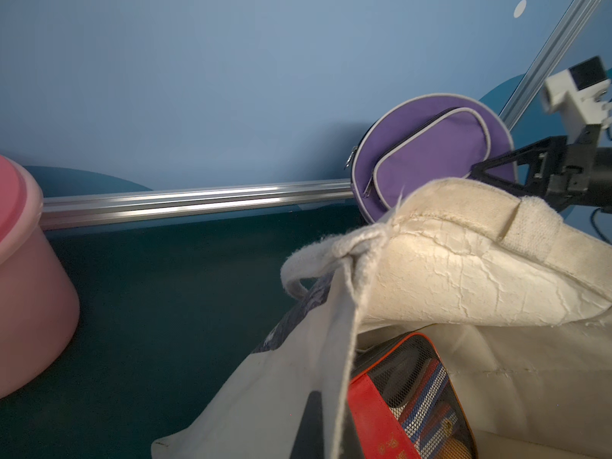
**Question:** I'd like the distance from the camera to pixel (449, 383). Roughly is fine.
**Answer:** about 0.27 m

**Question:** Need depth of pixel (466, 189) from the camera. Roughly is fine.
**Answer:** about 0.14 m

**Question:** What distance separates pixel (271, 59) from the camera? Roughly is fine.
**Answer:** about 0.39 m

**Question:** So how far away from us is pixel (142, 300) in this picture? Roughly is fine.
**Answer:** about 0.37 m

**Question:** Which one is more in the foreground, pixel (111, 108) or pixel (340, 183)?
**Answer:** pixel (111, 108)

